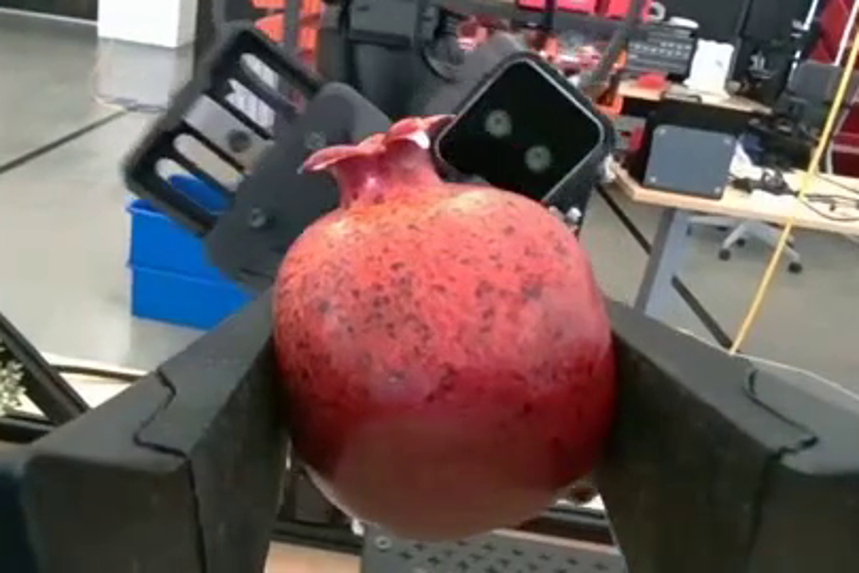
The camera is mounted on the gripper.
Compute the depth of the dark red pomegranate near (442,321) in camera coordinates. Use a full sentence.
Answer: The range from the camera to the dark red pomegranate near (442,321) is 78 mm.
the dark red pomegranate near (442,321) broader than 27 mm
Write 1 for yes and 0 for no.
Answer: 1
